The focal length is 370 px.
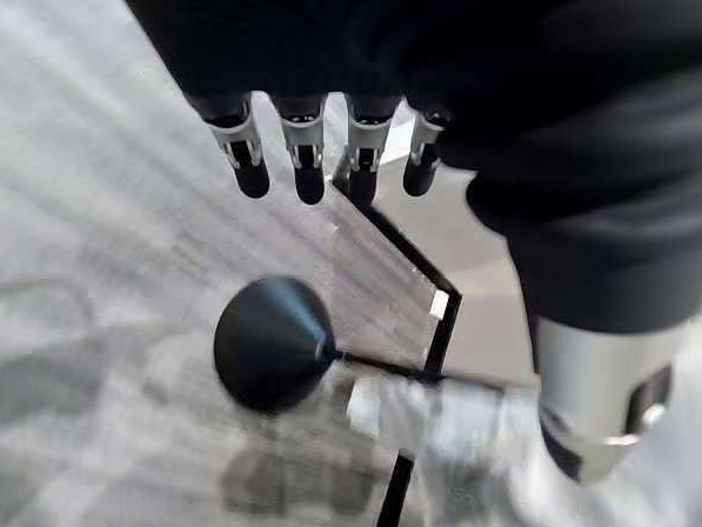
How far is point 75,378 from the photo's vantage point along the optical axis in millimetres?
508

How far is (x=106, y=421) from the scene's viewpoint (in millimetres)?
527

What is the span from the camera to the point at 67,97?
1.735 feet

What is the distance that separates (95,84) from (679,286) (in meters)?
0.695

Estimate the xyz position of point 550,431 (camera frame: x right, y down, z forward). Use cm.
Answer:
(9.7, 8.2, 17.3)

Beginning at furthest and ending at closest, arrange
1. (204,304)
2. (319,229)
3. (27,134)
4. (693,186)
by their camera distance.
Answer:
(319,229), (204,304), (27,134), (693,186)

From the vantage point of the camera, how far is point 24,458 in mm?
466

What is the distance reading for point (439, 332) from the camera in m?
1.042

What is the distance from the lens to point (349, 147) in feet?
0.507

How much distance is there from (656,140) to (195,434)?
69.8 cm

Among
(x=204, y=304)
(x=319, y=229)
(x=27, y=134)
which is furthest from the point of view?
(x=319, y=229)

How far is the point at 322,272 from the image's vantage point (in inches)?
31.28

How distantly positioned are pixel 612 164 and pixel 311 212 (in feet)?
2.477

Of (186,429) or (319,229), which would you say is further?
(319,229)

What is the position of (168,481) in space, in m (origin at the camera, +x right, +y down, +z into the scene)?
(-0.286, 0.344, 0.571)

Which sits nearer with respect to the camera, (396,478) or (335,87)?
(335,87)

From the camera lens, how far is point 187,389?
1.964ft

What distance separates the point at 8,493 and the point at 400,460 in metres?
0.731

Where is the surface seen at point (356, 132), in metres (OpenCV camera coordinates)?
(0.002, -0.049, 0.140)

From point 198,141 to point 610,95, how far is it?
69.0 cm

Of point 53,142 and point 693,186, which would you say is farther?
point 53,142

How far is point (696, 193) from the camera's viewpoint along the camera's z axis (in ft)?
0.220

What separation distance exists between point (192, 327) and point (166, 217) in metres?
0.183
